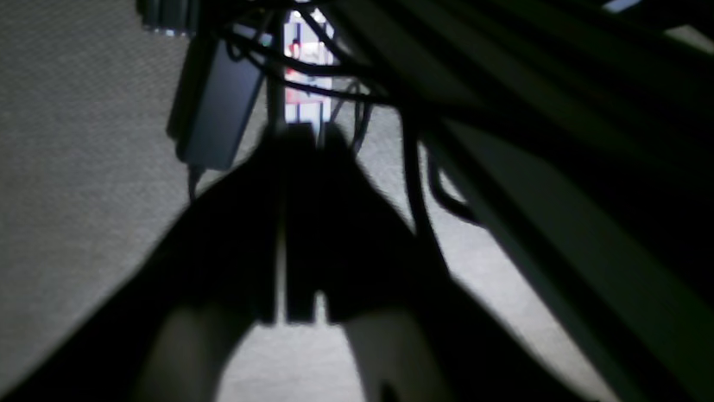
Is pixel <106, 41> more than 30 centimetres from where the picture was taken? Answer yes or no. Yes
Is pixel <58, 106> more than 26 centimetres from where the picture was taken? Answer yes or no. Yes
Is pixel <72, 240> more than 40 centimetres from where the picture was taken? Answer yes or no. Yes
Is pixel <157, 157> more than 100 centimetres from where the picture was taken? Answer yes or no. No
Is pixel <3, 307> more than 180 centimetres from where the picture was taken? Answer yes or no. No
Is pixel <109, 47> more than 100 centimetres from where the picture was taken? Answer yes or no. No
